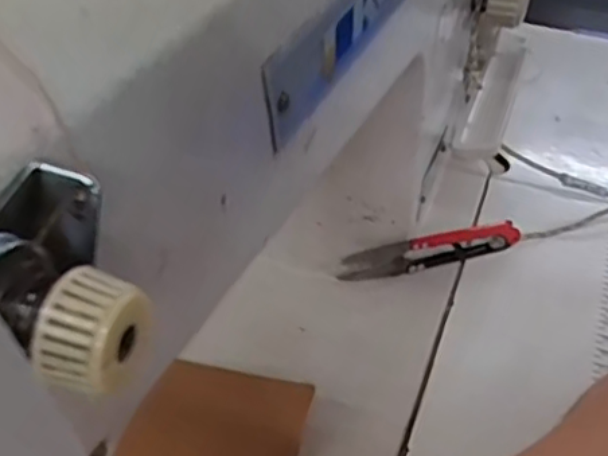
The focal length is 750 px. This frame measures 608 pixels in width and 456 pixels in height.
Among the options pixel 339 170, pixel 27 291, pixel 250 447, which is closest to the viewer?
pixel 27 291

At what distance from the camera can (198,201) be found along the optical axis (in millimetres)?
155

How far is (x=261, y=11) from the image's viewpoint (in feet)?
0.562

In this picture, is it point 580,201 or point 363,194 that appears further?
point 580,201

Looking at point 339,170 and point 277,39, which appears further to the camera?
point 339,170

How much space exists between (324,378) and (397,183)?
0.101 metres

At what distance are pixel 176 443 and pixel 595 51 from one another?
0.449 metres

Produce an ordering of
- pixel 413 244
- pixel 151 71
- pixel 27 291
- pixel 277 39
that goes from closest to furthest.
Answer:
pixel 27 291, pixel 151 71, pixel 277 39, pixel 413 244

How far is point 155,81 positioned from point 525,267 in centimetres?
31.0

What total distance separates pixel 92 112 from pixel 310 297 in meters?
0.269

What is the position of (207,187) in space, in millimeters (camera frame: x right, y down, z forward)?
(-20, -8, 158)

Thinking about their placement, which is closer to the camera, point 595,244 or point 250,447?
point 250,447

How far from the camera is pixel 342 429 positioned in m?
0.329

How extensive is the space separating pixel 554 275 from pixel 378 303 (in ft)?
0.329

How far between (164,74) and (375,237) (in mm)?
253

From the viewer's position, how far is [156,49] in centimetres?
13.9

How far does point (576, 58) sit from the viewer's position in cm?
56.9

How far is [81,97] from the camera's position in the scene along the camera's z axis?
0.123 metres

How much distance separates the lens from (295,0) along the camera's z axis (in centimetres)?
18.4

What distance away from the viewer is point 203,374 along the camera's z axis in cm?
34.0

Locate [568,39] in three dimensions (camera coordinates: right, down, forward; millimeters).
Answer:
(209, -149, 593)

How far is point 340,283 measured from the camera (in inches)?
15.47

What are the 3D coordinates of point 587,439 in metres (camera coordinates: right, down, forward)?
(0.102, 0.076, 0.266)
